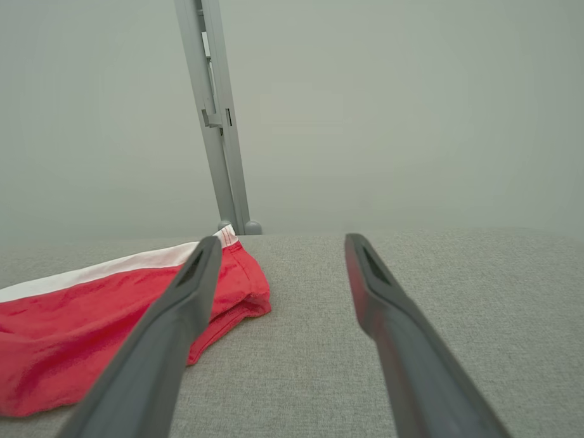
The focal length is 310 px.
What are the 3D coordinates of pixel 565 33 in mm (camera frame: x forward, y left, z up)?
(531, -458, 311)

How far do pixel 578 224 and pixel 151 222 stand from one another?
38.09 inches

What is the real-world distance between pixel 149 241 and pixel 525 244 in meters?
0.492

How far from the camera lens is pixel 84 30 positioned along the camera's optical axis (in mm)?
579

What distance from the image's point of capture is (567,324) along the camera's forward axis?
270 mm

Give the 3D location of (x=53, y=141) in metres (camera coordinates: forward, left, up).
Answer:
(0.689, 0.554, 0.182)

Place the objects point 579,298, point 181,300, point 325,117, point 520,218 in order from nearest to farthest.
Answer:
point 181,300
point 579,298
point 325,117
point 520,218

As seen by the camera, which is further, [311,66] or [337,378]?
[311,66]

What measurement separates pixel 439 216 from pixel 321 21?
0.460m

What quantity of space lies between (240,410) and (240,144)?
536 millimetres

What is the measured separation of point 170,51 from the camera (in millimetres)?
590

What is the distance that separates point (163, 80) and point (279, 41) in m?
0.245

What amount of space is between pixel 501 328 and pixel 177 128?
0.639m

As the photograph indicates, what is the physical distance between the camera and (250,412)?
0.214 m

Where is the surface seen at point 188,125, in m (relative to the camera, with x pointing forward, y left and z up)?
(0.655, 0.218, 0.198)

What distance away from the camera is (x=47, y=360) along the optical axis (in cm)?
21.5

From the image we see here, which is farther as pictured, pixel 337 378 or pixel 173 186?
pixel 173 186

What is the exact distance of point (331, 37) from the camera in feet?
1.825

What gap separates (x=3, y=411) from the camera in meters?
0.199

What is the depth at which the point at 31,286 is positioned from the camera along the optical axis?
0.292m

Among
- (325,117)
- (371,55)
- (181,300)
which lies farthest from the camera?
(325,117)

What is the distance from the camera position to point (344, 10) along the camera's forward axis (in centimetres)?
53.6

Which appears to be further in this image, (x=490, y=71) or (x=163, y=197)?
(x=163, y=197)
